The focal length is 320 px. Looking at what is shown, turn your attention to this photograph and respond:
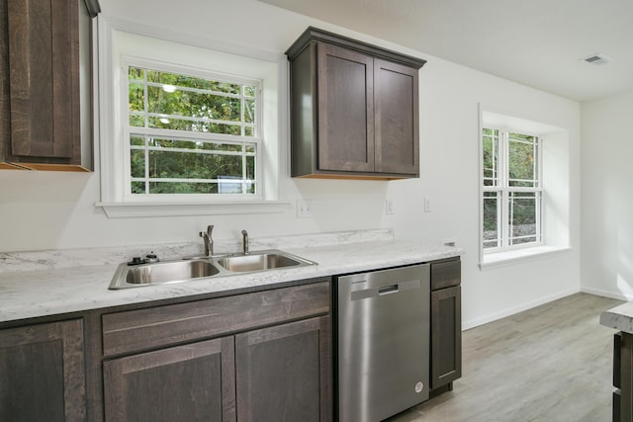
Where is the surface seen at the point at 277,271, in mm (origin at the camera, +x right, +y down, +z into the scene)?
(-181, 279, 1465)

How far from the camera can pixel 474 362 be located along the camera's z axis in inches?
97.8

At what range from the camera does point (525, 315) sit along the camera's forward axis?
3.48m

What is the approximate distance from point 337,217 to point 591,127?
410 centimetres

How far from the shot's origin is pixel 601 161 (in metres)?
4.12

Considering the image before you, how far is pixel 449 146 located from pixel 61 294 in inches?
119

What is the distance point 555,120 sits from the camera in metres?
3.98

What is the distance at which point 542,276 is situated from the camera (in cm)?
389

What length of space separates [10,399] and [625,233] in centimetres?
565

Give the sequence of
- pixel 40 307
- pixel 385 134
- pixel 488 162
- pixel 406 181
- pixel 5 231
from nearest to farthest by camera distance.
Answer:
1. pixel 40 307
2. pixel 5 231
3. pixel 385 134
4. pixel 406 181
5. pixel 488 162

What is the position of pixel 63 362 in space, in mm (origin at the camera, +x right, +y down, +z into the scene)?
(-865, 518, 1084)

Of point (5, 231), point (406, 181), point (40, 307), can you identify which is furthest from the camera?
point (406, 181)

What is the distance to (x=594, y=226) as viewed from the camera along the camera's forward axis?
4223 mm

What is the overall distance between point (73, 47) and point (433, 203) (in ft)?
8.88

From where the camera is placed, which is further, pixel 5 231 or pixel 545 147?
pixel 545 147

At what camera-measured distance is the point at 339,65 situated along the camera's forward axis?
6.54ft

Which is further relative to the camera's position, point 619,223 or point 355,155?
point 619,223

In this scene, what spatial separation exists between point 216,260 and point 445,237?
84.4 inches

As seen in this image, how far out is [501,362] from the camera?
2.48 metres

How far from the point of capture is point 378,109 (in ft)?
7.00

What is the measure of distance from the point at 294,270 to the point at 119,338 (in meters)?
0.73

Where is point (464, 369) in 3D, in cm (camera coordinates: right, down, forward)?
(112, 119, 239)

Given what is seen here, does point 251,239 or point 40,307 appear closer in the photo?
point 40,307
